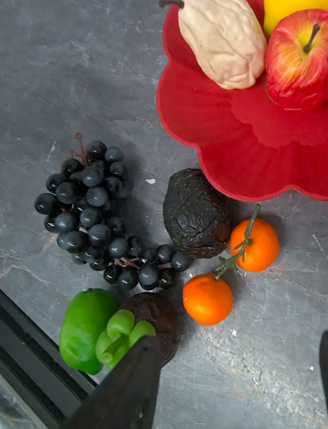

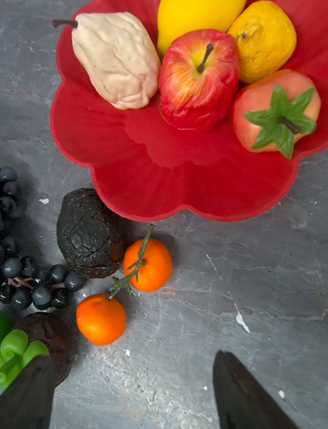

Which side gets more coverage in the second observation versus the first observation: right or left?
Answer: right
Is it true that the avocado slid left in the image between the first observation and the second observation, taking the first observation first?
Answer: yes
